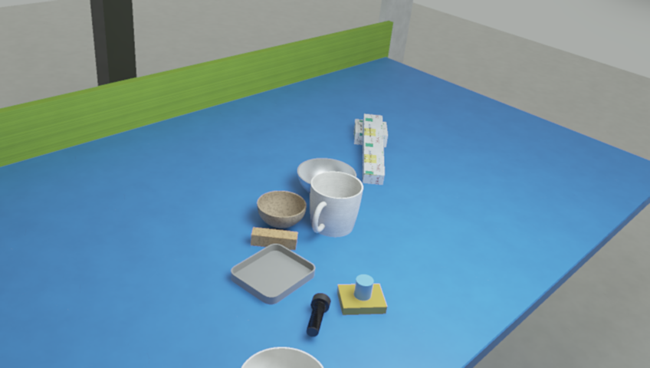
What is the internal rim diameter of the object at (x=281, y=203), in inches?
3.5 inches
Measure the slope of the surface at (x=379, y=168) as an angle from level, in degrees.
10 degrees
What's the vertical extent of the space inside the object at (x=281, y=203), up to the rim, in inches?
1.6 inches
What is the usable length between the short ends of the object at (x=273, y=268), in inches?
4.5 inches
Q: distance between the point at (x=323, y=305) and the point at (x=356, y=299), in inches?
2.4 inches
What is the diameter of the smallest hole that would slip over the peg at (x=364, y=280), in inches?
1.1 inches
